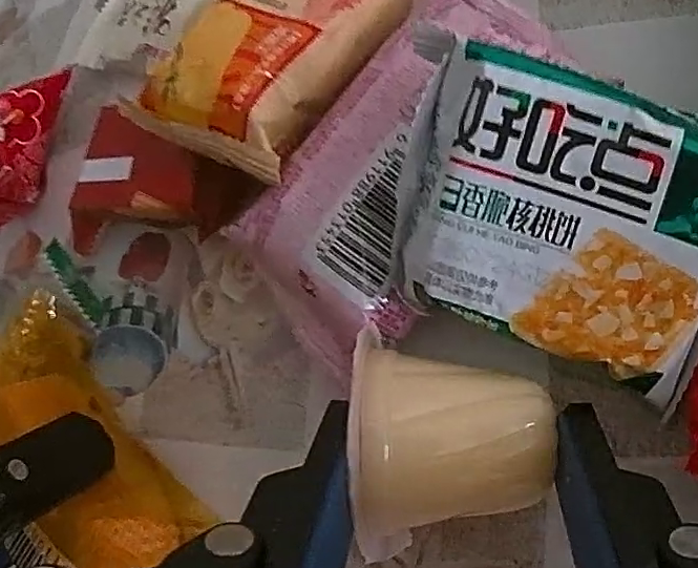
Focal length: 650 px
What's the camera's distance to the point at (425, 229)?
Roughly 4.8 inches from the viewpoint.
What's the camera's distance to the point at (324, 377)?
Roughly 7.0 inches from the viewpoint.
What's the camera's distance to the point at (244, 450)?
Roughly 7.2 inches from the viewpoint.
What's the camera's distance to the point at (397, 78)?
Roughly 5.9 inches from the viewpoint.
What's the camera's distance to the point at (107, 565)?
Roughly 5.8 inches from the viewpoint.
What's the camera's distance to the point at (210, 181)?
Roughly 7.8 inches from the viewpoint.
